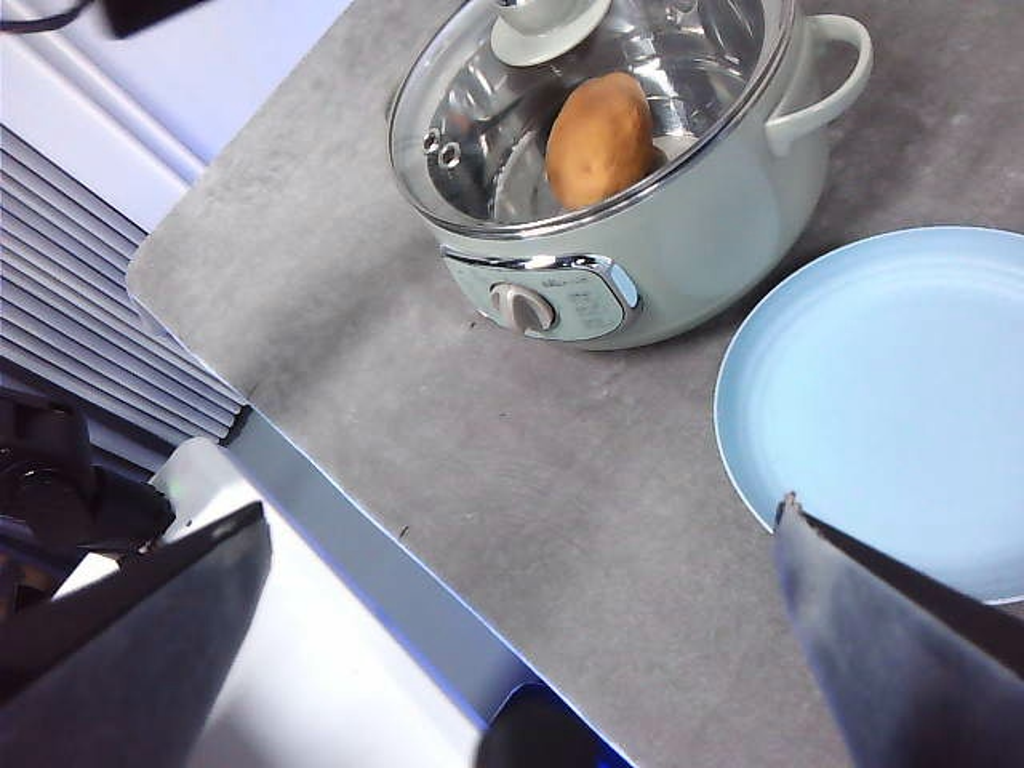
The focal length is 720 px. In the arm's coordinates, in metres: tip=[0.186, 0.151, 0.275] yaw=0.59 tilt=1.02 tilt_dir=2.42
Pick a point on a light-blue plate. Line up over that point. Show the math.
Light-blue plate: pixel (869, 392)
Going straight down, the gripper lands at: (738, 734)
Offset right in the image ≈ 0.095 m
Offset up in the image ≈ 0.156 m
Image right, in the arm's axes = (cos(yaw), sin(yaw)) = (cos(0.59), sin(0.59)) = (0.831, 0.556)
Image up, in the arm's axes = (-sin(yaw), cos(yaw)) = (-0.556, 0.831)
Move = offset right × image right + offset up × image up = 0.095 × (0.831, 0.556) + 0.156 × (-0.556, 0.831) = (-0.008, 0.182) m
Target = tip + move = (0.186, 0.151) + (-0.008, 0.182) = (0.178, 0.333) m
Length of the move = √((-0.008)² + 0.182²) = 0.182 m
Lined up to begin with (within 0.02 m)? 0.182 ≥ 0.02, so no
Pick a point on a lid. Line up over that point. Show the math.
Lid: pixel (474, 116)
Going straight down, the gripper lands at: (738, 734)
Offset right in the image ≈ -0.098 m
Offset up in the image ≈ 0.362 m
Image right, in the arm's axes = (cos(yaw), sin(yaw)) = (cos(0.59), sin(0.59)) = (0.831, 0.556)
Image up, in the arm's axes = (-sin(yaw), cos(yaw)) = (-0.556, 0.831)
Move = offset right × image right + offset up × image up = -0.098 × (0.831, 0.556) + 0.362 × (-0.556, 0.831) = (-0.283, 0.246) m
Target = tip + move = (0.186, 0.151) + (-0.283, 0.246) = (-0.097, 0.397) m
Length of the move = √((-0.283)² + 0.246²) = 0.375 m
Lined up to begin with (within 0.02 m)? 0.375 ≥ 0.02, so no
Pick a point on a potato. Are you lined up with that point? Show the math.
Potato: pixel (599, 144)
Going straight down, the gripper lands at: (738, 734)
Offset right in the image ≈ -0.016 m
Offset up in the image ≈ 0.293 m
Image right, in the arm's axes = (cos(yaw), sin(yaw)) = (cos(0.59), sin(0.59)) = (0.831, 0.556)
Image up, in the arm's axes = (-sin(yaw), cos(yaw)) = (-0.556, 0.831)
Move = offset right × image right + offset up × image up = -0.016 × (0.831, 0.556) + 0.293 × (-0.556, 0.831) = (-0.176, 0.235) m
Target = tip + move = (0.186, 0.151) + (-0.176, 0.235) = (0.010, 0.386) m
Length of the move = √((-0.176)² + 0.235²) = 0.294 m
Lined up (within 0.02 m)? 0.294 ≥ 0.02, so no
